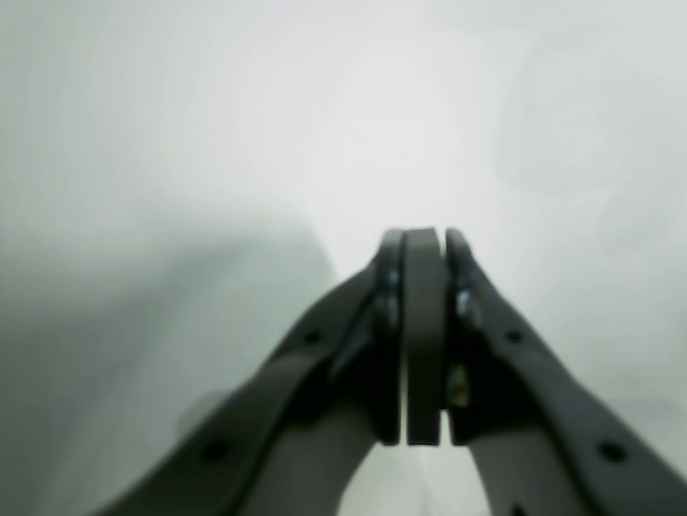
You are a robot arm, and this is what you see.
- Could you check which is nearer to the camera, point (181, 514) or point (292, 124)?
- point (181, 514)
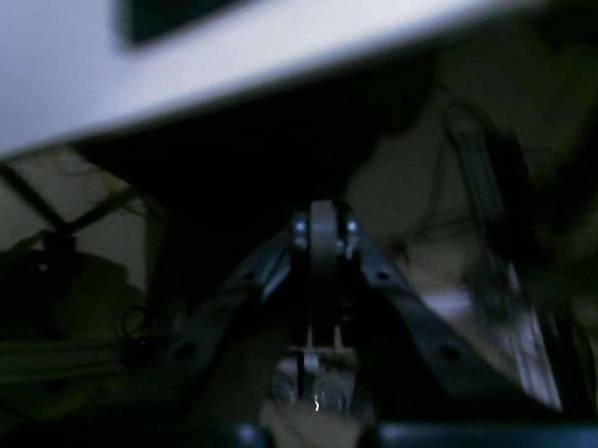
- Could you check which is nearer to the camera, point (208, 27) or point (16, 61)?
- point (208, 27)
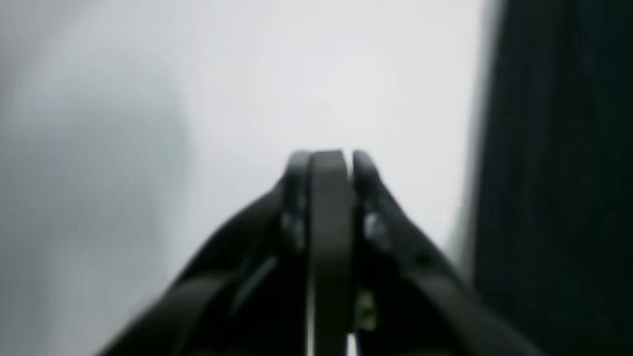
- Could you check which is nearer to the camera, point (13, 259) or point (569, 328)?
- point (569, 328)
